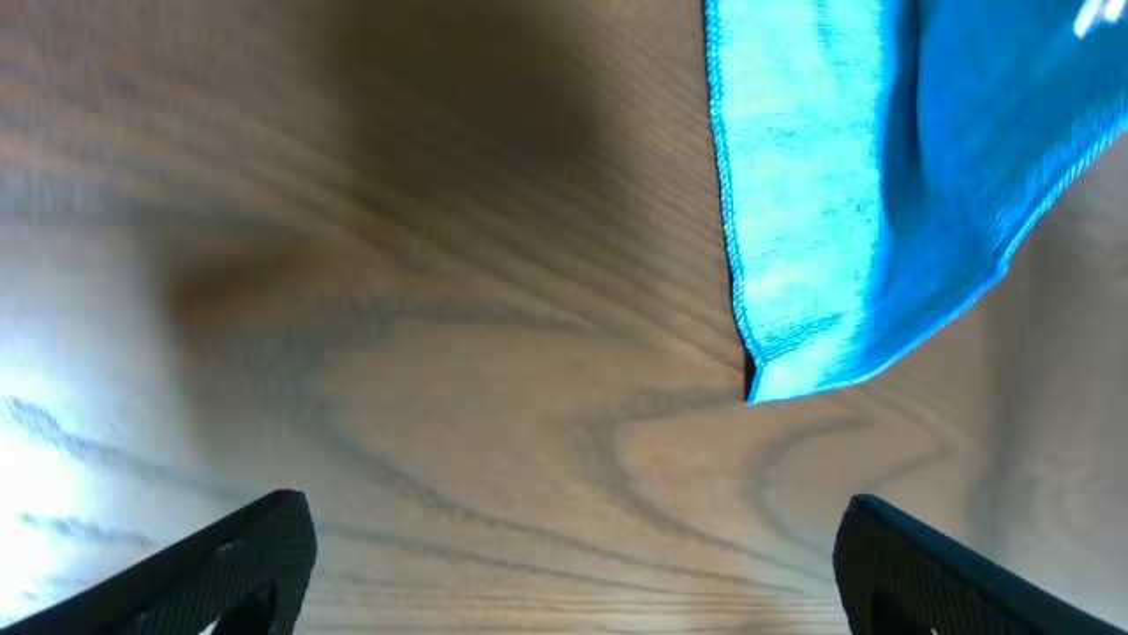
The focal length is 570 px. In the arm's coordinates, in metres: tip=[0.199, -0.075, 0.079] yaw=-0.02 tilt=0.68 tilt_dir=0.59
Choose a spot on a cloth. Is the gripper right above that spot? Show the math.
Cloth: pixel (913, 115)
Spot straight below the gripper: (394, 405)
Error right in the image ≈ 0.259 m
Error up in the image ≈ 0.122 m
Image right, in the arm's axes = (cos(yaw), sin(yaw)) = (cos(-0.02), sin(-0.02)) = (1.000, -0.020)
Image up, in the arm's axes = (-sin(yaw), cos(yaw)) = (0.020, 1.000)
Move = error right × image right + error up × image up = 0.259 × (1.000, -0.020) + 0.122 × (0.020, 1.000) = (0.261, 0.117) m
Target = tip + move = (0.199, -0.075) + (0.261, 0.117) = (0.460, 0.042) m
Length of the move = √(0.261² + 0.117²) = 0.286 m
Lined up (within 0.02 m)? 0.286 ≥ 0.02, so no
